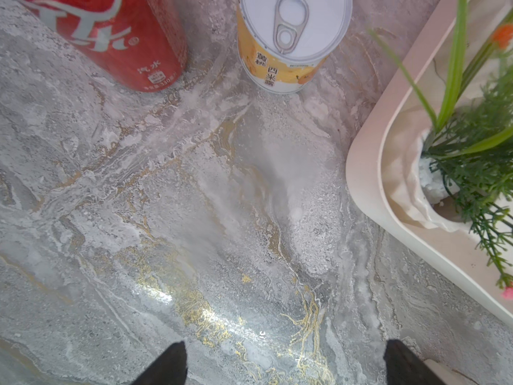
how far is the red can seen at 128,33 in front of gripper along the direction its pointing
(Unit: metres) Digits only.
0.084
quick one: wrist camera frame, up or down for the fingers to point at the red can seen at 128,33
up
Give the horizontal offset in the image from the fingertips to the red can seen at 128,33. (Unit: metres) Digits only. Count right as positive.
-0.079
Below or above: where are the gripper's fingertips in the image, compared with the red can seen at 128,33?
below
